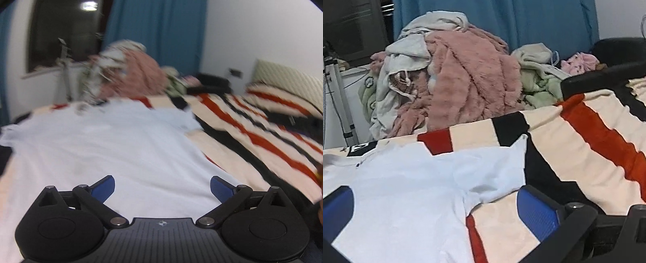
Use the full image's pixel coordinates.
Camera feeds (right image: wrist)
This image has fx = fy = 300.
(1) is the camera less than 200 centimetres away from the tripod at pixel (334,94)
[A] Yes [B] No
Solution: A
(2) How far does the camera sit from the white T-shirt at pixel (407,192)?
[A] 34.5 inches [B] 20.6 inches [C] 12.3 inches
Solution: B
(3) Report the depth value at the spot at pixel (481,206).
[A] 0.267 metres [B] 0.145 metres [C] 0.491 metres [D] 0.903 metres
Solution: C
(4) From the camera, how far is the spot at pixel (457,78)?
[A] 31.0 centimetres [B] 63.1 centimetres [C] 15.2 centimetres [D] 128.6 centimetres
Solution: D
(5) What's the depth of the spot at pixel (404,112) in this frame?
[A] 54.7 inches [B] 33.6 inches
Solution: A
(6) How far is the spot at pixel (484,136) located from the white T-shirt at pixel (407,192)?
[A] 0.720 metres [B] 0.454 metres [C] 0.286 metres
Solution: C
